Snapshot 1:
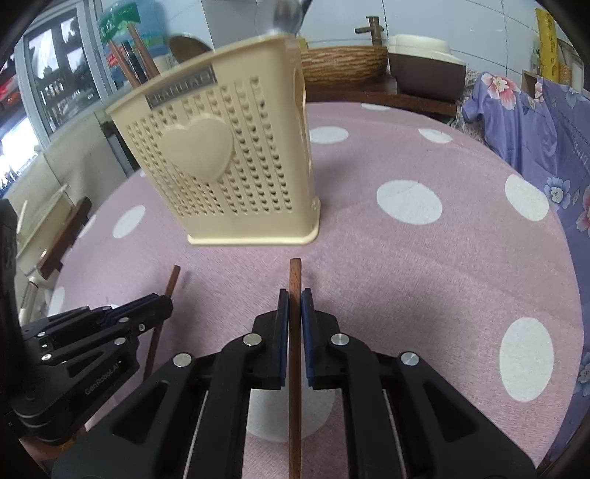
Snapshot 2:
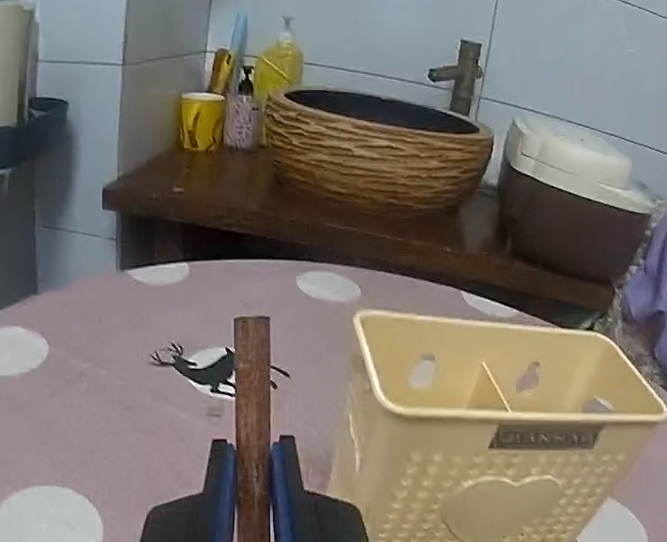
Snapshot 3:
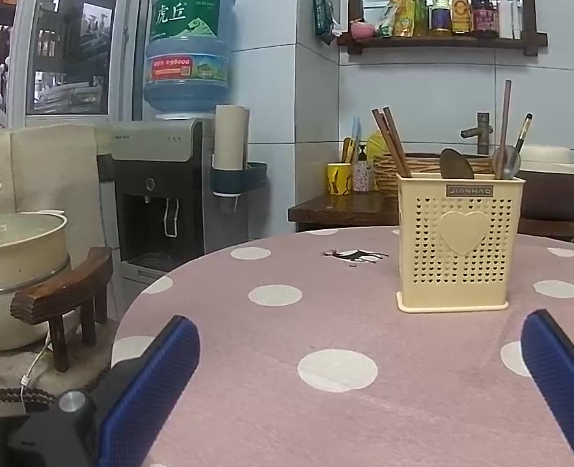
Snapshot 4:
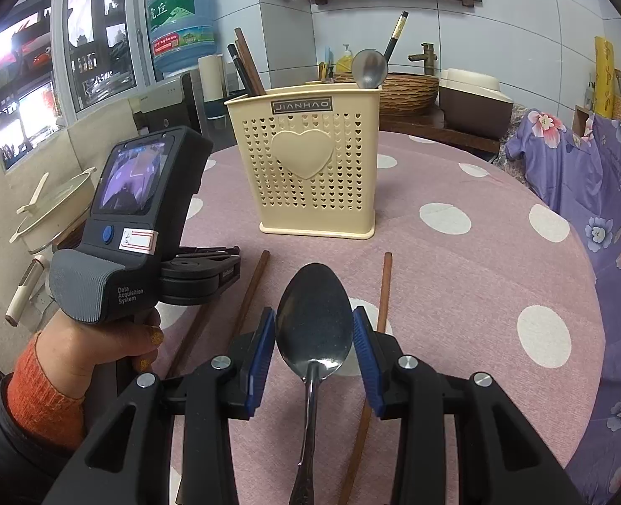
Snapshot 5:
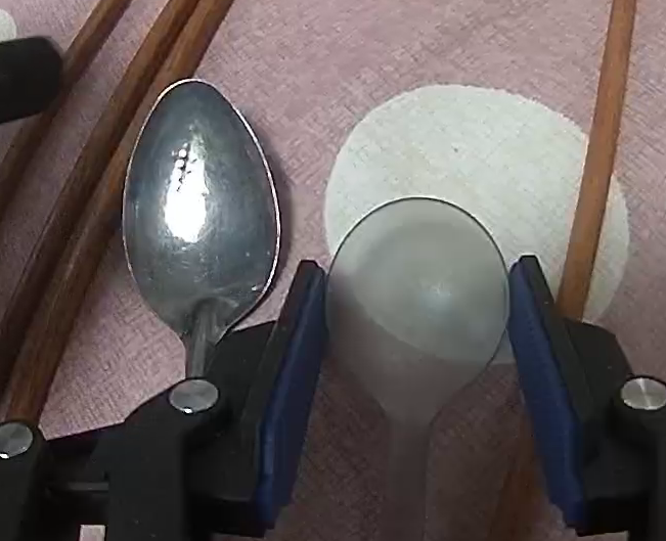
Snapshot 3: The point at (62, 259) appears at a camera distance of 609 millimetres.
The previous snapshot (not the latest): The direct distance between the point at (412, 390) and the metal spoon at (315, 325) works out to 58 millimetres.
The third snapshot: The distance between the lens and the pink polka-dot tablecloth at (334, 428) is 262 millimetres.
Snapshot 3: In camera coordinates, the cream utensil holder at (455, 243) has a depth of 411 millimetres.
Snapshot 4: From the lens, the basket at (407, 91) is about 639 millimetres away.
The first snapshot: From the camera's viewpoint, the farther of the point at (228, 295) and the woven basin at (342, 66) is the woven basin at (342, 66).
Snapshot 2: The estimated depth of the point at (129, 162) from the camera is 924 millimetres.
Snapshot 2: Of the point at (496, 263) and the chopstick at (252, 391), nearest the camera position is the chopstick at (252, 391).
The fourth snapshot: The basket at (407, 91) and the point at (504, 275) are 681 millimetres apart.
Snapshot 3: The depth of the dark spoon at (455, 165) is 424 millimetres.
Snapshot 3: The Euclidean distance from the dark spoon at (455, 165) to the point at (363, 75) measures 1130 millimetres.
